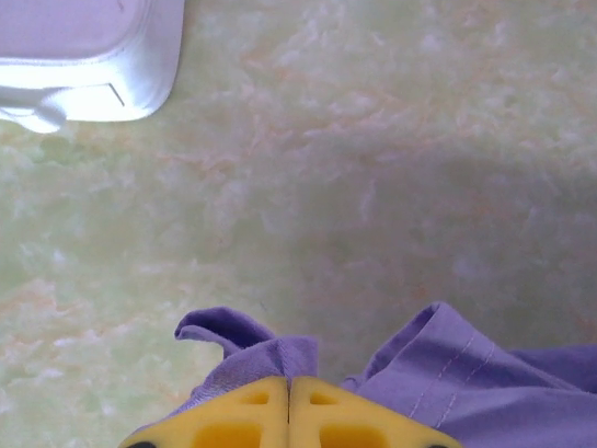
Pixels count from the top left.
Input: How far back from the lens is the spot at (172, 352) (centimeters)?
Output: Somewhere near 34.0cm.
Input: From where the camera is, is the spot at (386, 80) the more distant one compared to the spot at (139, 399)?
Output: yes
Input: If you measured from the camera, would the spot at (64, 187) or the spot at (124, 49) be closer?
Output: I'd say the spot at (124, 49).
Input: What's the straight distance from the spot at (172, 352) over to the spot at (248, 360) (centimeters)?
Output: Looks like 26.6cm.
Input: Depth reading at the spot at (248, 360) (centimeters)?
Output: That's 10.1cm.
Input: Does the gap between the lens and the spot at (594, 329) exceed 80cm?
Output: no
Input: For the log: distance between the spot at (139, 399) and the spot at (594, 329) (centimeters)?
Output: 37.7cm
